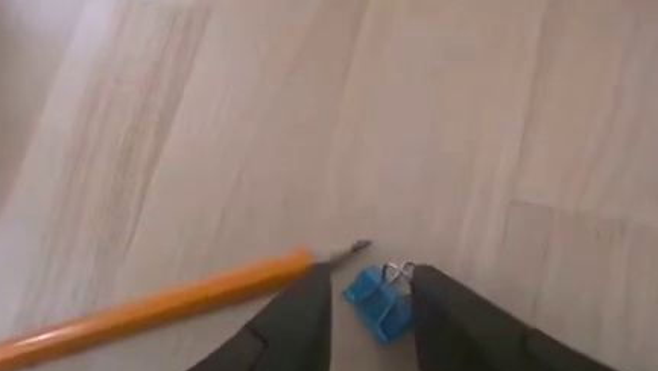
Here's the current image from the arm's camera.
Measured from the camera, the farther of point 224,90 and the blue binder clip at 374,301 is point 224,90.
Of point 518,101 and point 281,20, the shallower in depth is point 518,101.
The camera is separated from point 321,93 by 13.0 centimetres.
